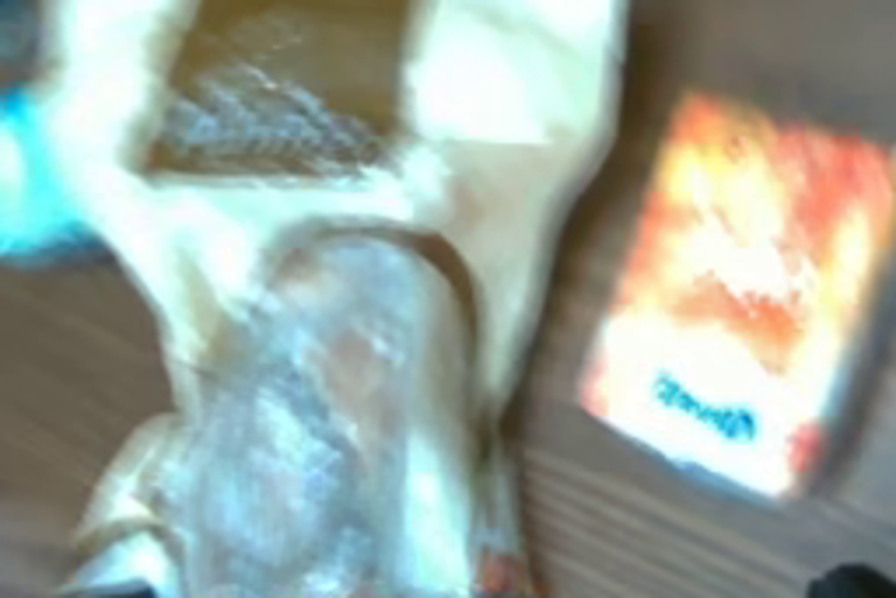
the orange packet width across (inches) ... 2.1
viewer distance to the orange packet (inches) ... 9.2
